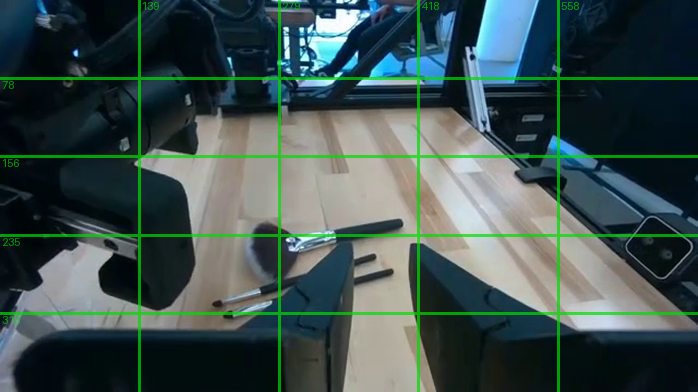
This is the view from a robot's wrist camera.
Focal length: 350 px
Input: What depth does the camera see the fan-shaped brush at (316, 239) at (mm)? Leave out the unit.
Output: 339
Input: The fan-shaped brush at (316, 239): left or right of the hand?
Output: left
